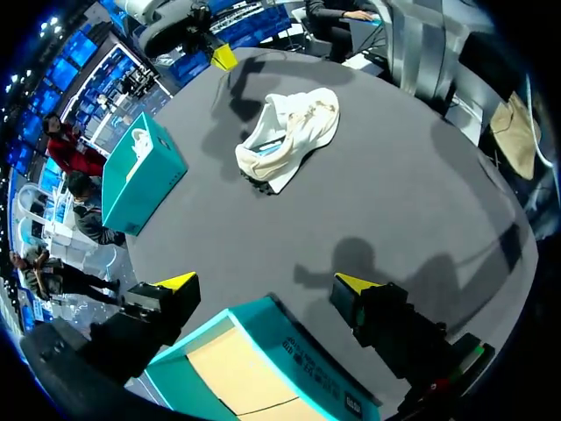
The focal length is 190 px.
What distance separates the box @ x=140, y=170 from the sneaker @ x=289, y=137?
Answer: 379 mm.
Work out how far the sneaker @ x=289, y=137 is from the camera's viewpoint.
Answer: 299 mm.
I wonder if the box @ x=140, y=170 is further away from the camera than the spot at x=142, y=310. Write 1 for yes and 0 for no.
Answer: 1
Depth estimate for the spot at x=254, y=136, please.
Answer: 334 mm.
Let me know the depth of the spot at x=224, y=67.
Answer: 212 mm.
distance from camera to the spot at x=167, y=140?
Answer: 542 mm.
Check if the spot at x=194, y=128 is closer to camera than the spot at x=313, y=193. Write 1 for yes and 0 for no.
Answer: 0
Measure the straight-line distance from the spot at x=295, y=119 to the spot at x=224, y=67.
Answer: 150 mm.
